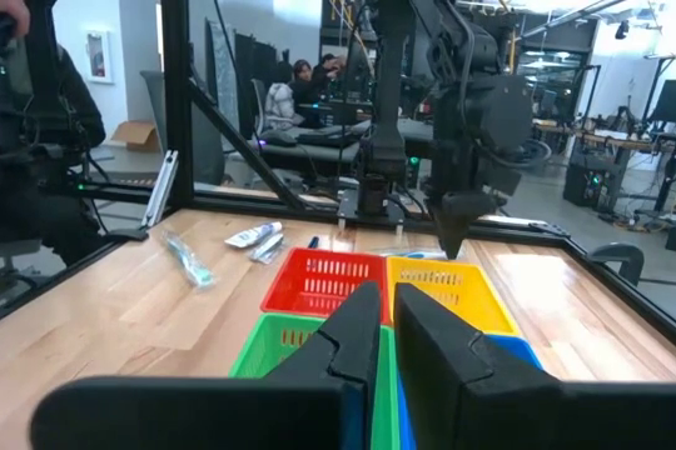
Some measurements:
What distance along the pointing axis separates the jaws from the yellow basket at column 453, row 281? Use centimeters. 34.1
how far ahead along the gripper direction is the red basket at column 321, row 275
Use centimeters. 34.3
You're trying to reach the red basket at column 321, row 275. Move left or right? left
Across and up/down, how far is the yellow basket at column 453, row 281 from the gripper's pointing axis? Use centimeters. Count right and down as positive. (10.5, 17.8)
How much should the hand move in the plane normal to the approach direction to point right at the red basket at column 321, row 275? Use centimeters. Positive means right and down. (-5.4, 17.1)
